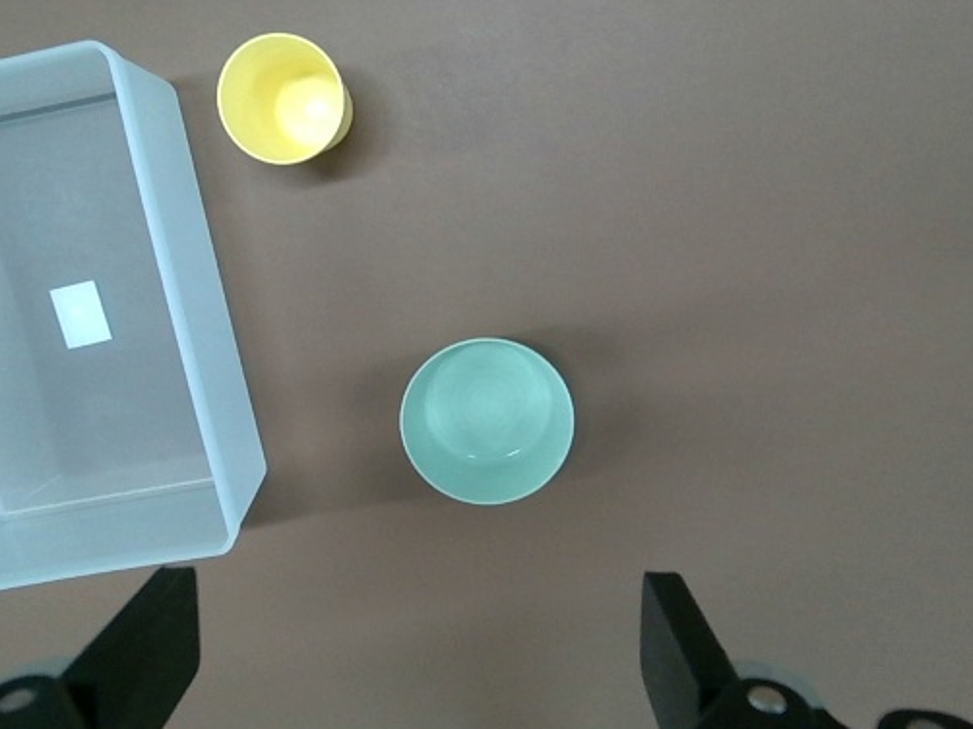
My fingers reach the plain yellow plastic cup at 282,95 once I move 12cm to the left, 17cm up and 37cm forward.
The approach-axis offset between the TCP and the small pale mint-green bowl at 489,406 is 40cm.
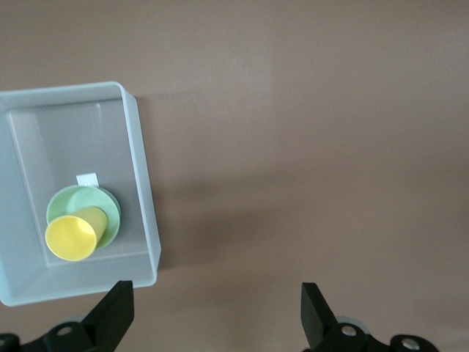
The approach-axis offset between the TCP and the plain yellow plastic cup at 74,234 is 29cm.
